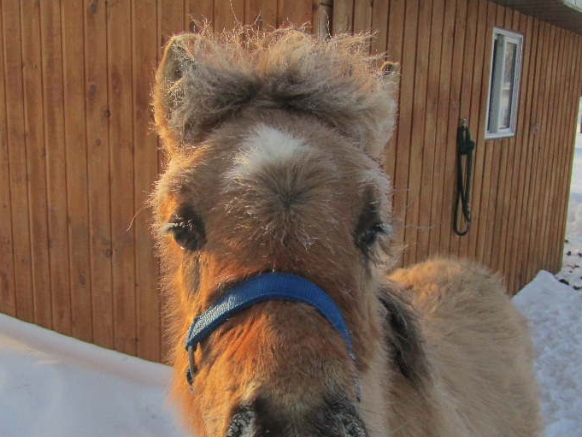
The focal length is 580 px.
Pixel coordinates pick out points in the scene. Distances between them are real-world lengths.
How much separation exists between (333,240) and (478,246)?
17.8 feet

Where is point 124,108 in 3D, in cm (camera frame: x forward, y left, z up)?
(439, 128, 84)

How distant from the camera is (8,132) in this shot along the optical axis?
499 centimetres

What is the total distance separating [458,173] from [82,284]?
3501 mm

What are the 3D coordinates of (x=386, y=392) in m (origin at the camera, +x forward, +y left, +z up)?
(1.66, -0.28, -0.50)

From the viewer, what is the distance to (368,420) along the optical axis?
1.40m

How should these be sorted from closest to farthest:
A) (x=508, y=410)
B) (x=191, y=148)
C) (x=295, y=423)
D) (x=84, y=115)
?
(x=295, y=423) → (x=191, y=148) → (x=508, y=410) → (x=84, y=115)

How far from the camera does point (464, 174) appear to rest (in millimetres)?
5715

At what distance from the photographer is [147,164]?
4.33m

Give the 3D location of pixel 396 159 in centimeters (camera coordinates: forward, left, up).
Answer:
(463, -83, 46)

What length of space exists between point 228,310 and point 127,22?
12.0 ft

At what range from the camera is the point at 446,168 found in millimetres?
5417

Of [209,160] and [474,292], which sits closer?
[209,160]

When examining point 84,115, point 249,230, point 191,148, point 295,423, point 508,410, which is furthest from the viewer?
point 84,115

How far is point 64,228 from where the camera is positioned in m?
4.82

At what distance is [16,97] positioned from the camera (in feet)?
16.1

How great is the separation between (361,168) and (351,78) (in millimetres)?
367

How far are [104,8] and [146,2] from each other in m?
0.40

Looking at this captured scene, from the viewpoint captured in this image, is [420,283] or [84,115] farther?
[84,115]

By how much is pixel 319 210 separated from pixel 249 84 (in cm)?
53

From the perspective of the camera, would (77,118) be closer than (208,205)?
No

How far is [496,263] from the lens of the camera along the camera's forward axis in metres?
6.87

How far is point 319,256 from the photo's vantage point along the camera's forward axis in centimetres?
125
